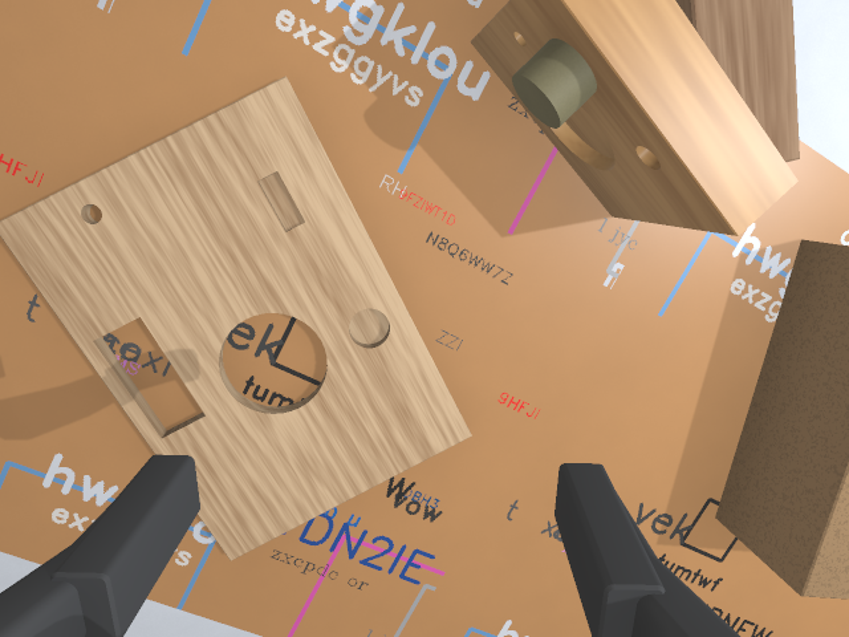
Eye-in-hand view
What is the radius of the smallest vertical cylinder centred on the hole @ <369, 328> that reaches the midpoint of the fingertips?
0.5 in

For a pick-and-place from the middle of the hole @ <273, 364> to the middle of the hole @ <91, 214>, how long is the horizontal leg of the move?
4.0 in

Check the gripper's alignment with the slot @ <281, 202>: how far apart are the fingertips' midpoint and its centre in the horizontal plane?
2.3 in

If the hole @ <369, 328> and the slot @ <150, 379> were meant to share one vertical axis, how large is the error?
4.1 in

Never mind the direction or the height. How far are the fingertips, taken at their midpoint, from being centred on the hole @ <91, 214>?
4.8 in

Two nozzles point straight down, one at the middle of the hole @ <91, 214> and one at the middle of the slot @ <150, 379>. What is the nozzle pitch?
3.1 in

